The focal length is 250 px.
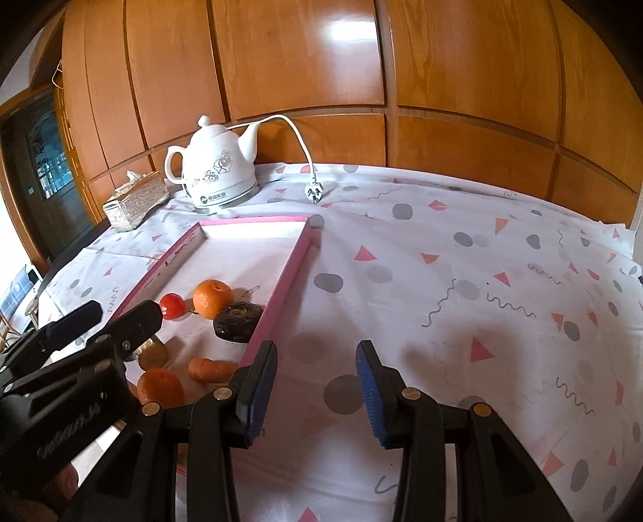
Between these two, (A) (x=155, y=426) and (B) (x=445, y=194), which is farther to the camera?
(B) (x=445, y=194)

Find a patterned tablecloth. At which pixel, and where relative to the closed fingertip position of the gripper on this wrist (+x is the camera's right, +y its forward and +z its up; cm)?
(462, 281), offset (16.4, 11.4, 3.5)

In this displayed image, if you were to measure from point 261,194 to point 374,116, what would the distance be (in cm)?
27.9

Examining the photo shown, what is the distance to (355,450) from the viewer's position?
0.437 ft

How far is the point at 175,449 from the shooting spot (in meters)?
0.06

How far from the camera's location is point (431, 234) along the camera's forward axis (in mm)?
312

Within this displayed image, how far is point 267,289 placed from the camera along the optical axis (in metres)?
0.26

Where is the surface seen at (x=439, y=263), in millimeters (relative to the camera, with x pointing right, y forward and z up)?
(148, 268, 20)

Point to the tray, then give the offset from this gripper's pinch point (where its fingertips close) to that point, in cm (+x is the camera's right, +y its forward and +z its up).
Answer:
(281, 293), offset (-3.3, 10.2, 2.4)

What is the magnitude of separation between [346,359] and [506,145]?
504mm

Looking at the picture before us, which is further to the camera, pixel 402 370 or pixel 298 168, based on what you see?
pixel 298 168

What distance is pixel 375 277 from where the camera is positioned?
0.26 m

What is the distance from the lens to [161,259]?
0.938 ft

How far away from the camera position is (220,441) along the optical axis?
5.4 cm

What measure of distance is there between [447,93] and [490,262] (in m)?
0.33

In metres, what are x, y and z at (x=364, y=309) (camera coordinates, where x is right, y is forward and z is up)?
(0.046, 0.226, -0.027)

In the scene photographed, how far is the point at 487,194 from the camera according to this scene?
0.39m

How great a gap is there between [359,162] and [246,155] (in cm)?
23.2

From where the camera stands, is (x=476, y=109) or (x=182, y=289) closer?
(x=182, y=289)
